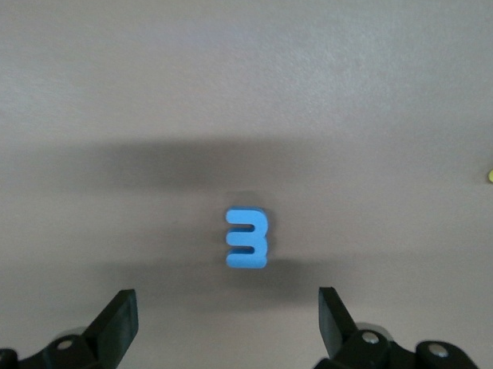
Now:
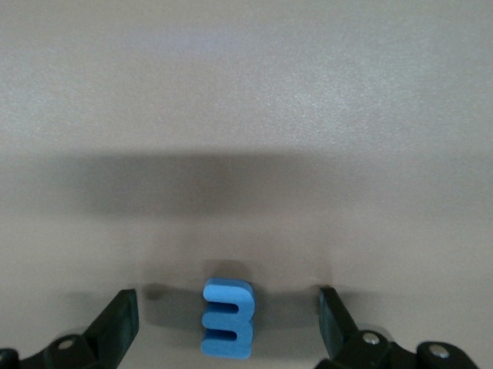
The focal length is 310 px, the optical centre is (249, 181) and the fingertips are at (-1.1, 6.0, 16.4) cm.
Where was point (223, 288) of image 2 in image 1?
[242, 212]
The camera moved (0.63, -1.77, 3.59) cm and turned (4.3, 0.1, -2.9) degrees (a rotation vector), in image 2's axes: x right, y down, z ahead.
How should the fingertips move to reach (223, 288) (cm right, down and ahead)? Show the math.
In image 1: (242, 212)
Lens distortion: small
Without the rotation = (242, 212) rotated by (-4.3, -0.1, 2.9) degrees = (239, 235)
Parallax in y = 235 − 288 = -53 px
Pixels from centre = 235 − 181 = 54 px
Depth = (focal length × move down − pixels from centre × move ahead) ÷ parallax = (310 × (-1.77) − 54 × 3.59) ÷ (-53) = (-548.7 − 193.86) ÷ (-53) = -742.56 ÷ (-53) = 14.0 cm
Right of the camera = (x − centre x) × depth ÷ focal length = (223 − 249) × 14.0 ÷ 310 = -1.2 cm
Down from the camera = (y − centre y) × depth ÷ focal length = (288 − 181) × 14.0 ÷ 310 = 4.8 cm
Offset = (right, down, depth) − fingertips = (-1.2, 4.8, 14.0) − (-1.1, 6.0, 16.4) = (-0.1, -1.2, -2.4) cm
If I closed now, would that point be between the fingertips? maybe
